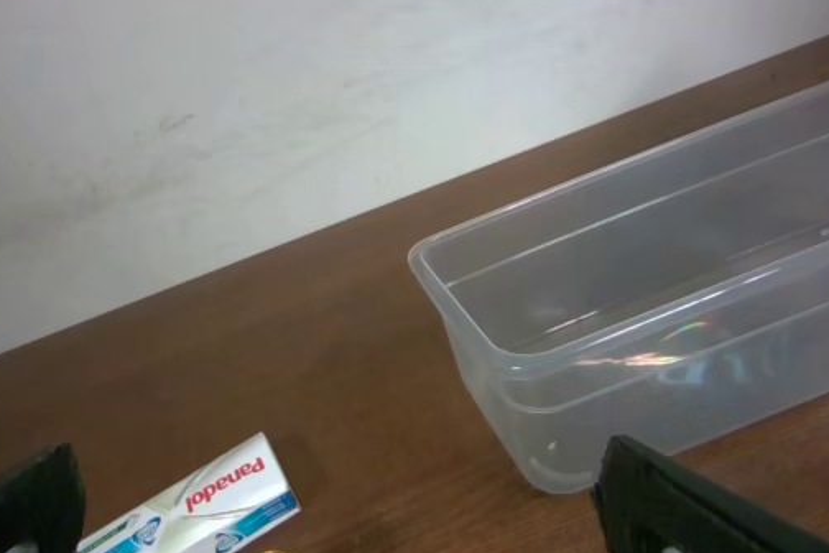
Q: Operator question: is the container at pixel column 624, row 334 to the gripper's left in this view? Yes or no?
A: No.
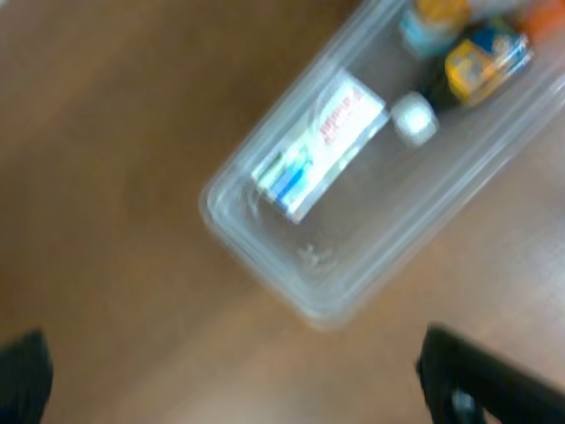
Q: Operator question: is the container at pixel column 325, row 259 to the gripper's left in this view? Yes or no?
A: No.
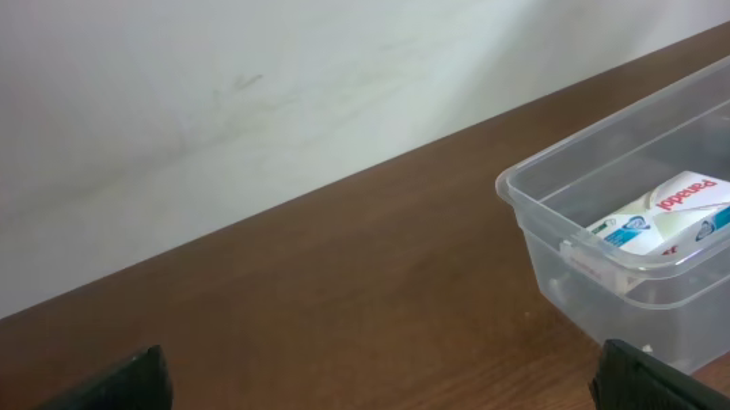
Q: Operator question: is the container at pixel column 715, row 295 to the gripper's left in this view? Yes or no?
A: No.
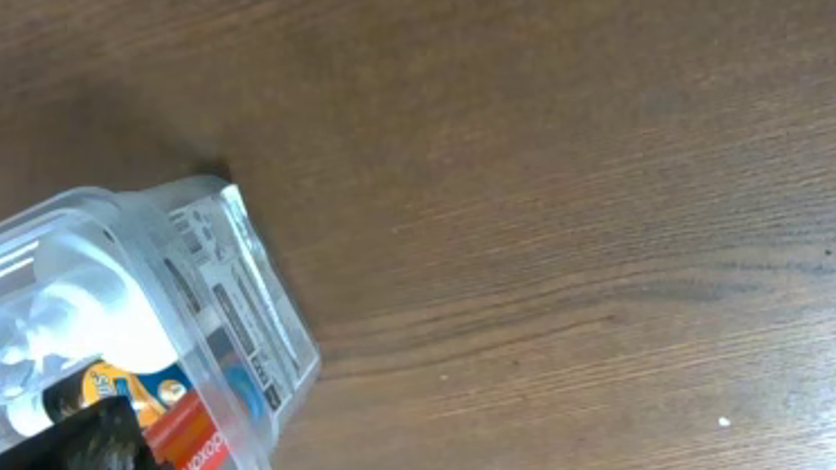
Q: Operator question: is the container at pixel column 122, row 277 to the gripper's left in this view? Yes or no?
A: Yes.
